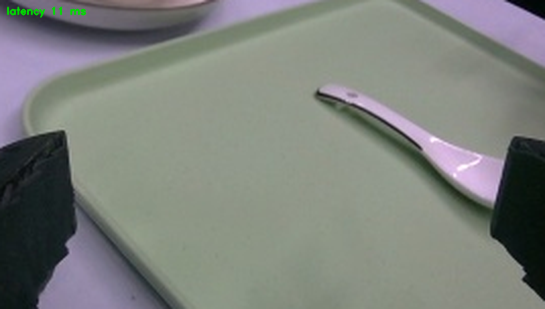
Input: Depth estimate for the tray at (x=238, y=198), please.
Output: 7.5 inches
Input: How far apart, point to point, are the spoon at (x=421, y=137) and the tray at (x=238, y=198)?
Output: 4.6 inches
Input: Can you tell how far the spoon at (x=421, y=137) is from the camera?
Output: 9.8 inches
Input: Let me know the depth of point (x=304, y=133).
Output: 9.3 inches
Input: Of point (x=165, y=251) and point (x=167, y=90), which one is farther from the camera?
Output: Point (x=167, y=90)
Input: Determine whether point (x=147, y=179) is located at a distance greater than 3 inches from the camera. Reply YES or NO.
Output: YES
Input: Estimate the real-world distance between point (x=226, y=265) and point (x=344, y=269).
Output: 1.9 inches
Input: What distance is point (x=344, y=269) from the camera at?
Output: 7.1 inches
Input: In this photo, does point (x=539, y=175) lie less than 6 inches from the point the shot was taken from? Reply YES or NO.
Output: YES
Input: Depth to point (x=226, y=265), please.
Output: 6.5 inches
